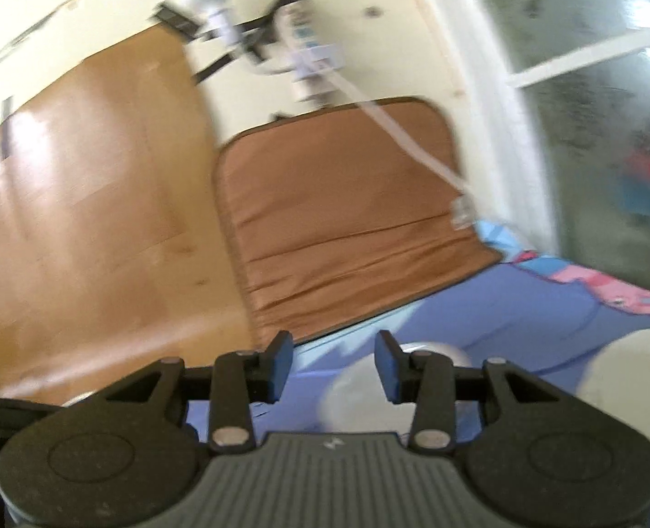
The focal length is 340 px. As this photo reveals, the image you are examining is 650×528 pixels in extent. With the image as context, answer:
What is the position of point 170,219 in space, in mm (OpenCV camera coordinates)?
(-241, -69, 488)

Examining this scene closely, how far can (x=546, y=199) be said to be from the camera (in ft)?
1.558

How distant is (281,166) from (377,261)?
0.664 feet

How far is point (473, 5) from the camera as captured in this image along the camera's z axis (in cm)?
40.1

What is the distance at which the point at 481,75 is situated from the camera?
1.517 feet

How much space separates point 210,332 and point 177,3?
0.572 metres

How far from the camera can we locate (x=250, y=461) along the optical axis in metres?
0.050

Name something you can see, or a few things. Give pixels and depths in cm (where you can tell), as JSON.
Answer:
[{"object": "brown cushion", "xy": [341, 221], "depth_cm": 50.1}, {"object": "plate", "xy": [638, 367]}]

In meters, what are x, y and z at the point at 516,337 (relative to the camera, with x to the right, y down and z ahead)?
(0.164, 0.064, 0.253)

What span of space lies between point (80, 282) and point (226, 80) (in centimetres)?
42.7

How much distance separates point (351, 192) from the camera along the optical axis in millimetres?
494

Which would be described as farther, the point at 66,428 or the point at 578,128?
the point at 578,128

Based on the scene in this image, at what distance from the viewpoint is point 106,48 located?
1.336ft

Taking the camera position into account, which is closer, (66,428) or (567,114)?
(66,428)

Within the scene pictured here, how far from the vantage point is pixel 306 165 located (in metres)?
0.479

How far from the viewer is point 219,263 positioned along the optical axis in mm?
515

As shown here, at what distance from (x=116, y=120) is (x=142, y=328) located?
352 mm

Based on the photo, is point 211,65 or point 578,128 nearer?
point 578,128
